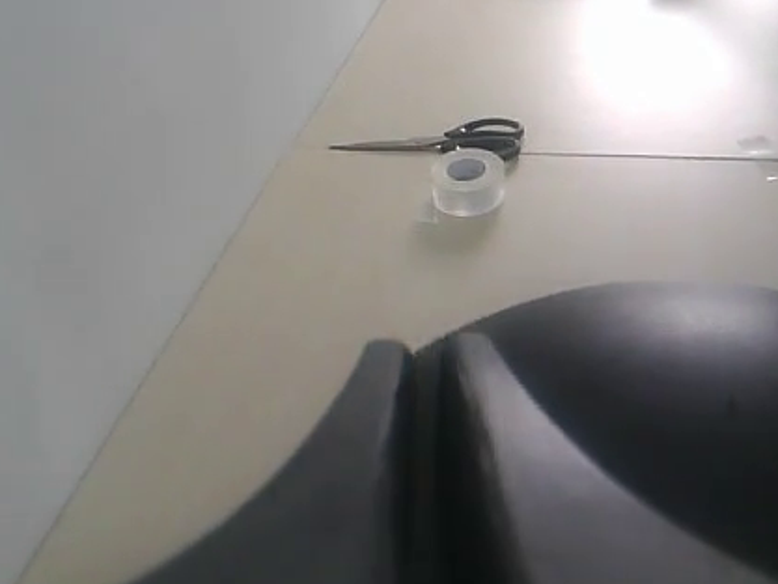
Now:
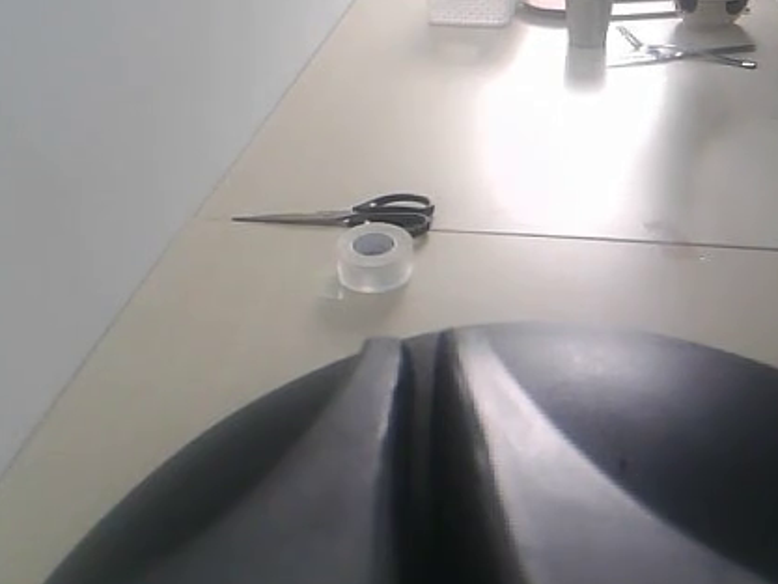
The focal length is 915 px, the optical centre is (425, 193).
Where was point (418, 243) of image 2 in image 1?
[510, 166]
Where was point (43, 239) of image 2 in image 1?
[163, 173]
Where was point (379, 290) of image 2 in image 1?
[473, 213]
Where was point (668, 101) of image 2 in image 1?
[762, 11]
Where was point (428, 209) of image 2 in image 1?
[517, 133]
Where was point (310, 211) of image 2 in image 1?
[403, 137]
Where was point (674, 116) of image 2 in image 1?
[768, 28]
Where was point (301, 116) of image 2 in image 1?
[389, 42]
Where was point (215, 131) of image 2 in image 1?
[309, 61]
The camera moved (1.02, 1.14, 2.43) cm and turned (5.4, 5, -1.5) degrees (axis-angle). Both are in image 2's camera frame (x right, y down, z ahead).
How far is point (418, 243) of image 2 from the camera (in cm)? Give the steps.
Match in image 1: (510, 166)
Lens distortion: small
With the camera's turn undone = (510, 166) rotated by (-5.4, -5, 1.5) degrees = (429, 253)
Parallax in x = 429 − 418 = 11 px
Pixels from centre = 429 − 425 = 4 px
Depth = (focal length × move right − pixels from centre × move ahead) ÷ parallax = (915 × 1.02 − 4 × 2.43) ÷ 11 = (933.3 − 9.72) ÷ 11 = 923.58 ÷ 11 = 84.0 cm
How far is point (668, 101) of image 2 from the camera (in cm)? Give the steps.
Match in image 1: (762, 11)
Lens distortion: small
With the camera's turn undone = (762, 11) rotated by (-5.4, -5, 1.5) degrees = (673, 110)
Parallax in y = 110 − 101 = 9 px, too small to triangulate
Depth ≈ 108.4 cm
